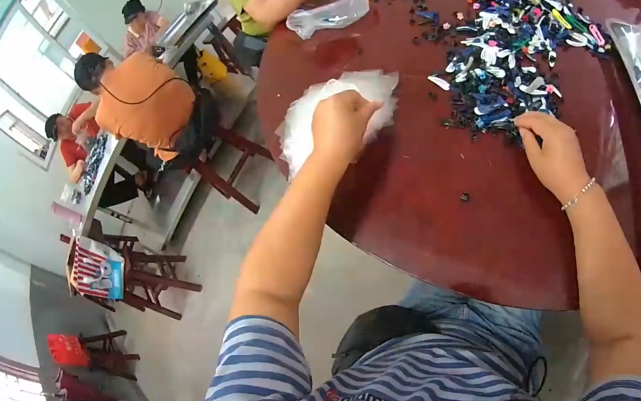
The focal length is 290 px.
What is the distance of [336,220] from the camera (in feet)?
1.40

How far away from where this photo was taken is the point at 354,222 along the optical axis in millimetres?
410

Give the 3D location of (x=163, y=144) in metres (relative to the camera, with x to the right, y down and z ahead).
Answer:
(-0.684, -0.219, 1.072)

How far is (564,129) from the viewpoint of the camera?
24.1cm

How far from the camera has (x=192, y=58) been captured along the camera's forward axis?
2.04 m

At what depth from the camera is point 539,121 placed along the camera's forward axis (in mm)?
271

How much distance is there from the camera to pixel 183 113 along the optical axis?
3.593ft

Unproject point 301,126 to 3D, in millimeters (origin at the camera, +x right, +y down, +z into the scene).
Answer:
(-37, -134, 510)

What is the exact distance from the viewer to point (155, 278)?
5.588ft

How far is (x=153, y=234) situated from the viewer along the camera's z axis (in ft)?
6.18

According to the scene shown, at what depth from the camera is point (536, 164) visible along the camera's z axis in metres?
0.28

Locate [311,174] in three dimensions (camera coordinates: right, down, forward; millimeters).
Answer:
(-11, -31, 354)

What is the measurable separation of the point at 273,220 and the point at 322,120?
0.14 metres

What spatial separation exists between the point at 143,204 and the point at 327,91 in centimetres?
212.5
